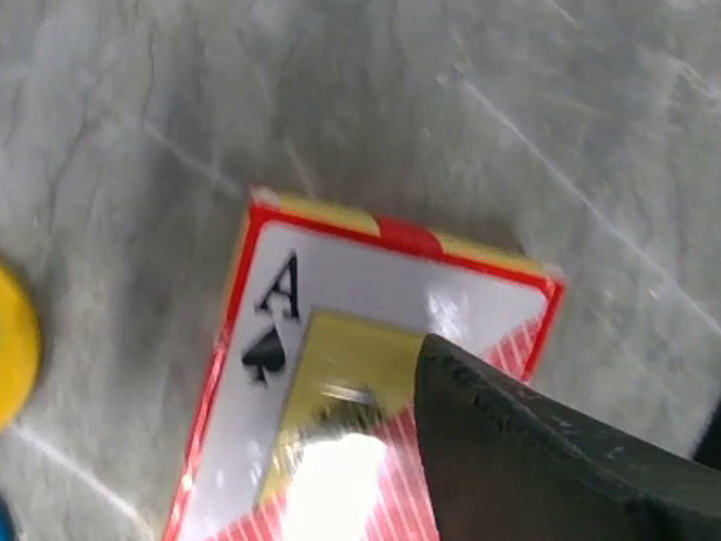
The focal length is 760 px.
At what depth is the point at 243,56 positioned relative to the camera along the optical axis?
0.516ft

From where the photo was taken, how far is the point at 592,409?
193mm

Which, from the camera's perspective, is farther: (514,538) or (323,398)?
(323,398)

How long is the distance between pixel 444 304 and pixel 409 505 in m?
0.045

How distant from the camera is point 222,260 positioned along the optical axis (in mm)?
167

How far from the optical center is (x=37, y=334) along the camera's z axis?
6.29 inches

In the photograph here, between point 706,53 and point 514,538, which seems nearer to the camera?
point 514,538

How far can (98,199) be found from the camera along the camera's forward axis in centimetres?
15.8

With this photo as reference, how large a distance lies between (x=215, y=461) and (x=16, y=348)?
51 mm

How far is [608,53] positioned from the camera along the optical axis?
0.173 metres

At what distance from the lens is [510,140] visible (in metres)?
0.173

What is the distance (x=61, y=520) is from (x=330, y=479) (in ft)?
0.226

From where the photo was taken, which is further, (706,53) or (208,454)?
(706,53)

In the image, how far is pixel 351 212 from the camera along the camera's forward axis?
0.556 feet

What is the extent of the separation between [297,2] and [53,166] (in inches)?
2.47

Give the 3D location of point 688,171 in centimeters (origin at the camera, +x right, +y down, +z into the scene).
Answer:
(7.1, -2.2, 18.2)

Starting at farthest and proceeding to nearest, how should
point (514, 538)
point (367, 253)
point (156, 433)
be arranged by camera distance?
point (156, 433), point (367, 253), point (514, 538)

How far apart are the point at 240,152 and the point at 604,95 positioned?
0.080m

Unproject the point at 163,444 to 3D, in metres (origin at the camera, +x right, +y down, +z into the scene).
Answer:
(-0.047, 0.041, 0.175)

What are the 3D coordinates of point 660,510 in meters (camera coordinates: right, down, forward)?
(0.026, 0.021, 0.073)

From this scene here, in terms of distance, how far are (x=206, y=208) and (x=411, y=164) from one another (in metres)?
0.046

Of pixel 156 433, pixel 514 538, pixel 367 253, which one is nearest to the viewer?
pixel 514 538

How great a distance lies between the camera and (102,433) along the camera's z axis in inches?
6.73
